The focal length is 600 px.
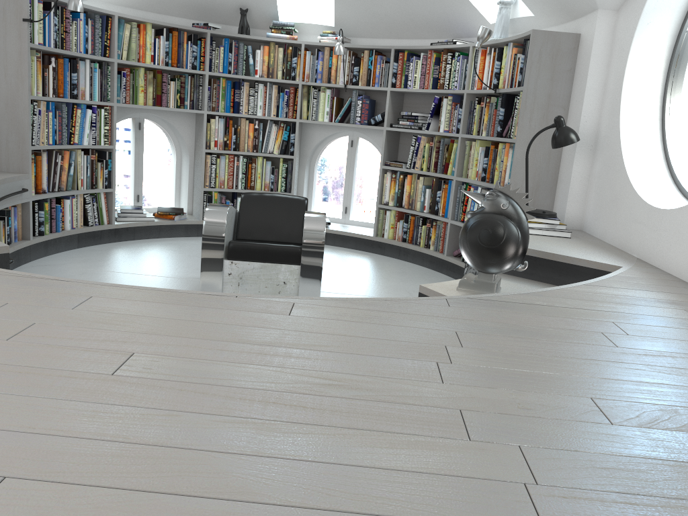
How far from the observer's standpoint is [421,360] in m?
1.58

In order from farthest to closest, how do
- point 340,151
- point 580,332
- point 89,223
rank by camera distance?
point 340,151 → point 89,223 → point 580,332

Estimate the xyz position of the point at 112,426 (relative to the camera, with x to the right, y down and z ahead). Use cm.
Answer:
(-44, 35, 112)

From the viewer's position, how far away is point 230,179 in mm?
6185

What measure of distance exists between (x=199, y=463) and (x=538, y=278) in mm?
2651

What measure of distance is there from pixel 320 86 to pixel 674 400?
17.1 feet

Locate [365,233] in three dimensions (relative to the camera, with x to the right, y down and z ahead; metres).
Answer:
(0.23, -0.07, 6.24)

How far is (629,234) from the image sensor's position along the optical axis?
347cm

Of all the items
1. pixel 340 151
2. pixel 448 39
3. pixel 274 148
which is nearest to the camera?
pixel 448 39

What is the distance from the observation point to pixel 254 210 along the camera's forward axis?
4.46 metres

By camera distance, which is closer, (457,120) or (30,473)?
(30,473)

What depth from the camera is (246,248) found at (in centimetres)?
402

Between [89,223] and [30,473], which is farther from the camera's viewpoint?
[89,223]

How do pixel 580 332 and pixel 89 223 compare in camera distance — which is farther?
pixel 89 223

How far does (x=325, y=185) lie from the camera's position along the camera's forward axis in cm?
2936

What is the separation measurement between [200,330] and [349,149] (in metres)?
5.08

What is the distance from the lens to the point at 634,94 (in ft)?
12.3

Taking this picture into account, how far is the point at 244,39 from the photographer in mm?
6104

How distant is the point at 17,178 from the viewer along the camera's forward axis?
4.40 m

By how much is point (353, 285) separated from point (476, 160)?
1.54 m

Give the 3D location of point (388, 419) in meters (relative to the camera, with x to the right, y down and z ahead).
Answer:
(0.09, 0.37, 1.24)

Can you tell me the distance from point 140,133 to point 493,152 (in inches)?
245

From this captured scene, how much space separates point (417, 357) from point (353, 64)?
4851 millimetres
